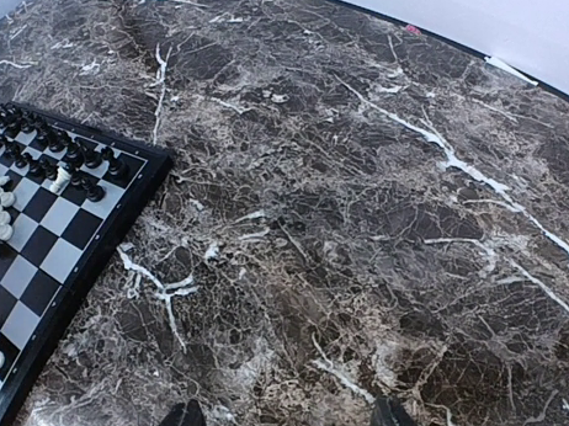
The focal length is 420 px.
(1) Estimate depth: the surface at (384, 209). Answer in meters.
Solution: ~0.316 m
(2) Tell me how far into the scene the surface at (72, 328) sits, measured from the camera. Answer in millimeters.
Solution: ~296 mm
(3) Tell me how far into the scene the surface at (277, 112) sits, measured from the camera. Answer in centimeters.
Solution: ~38.2 cm
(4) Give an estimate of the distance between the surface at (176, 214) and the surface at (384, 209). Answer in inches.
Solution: ~6.5 in
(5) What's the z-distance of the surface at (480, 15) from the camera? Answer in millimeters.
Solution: ~384 mm
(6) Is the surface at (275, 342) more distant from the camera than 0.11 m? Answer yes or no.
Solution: yes
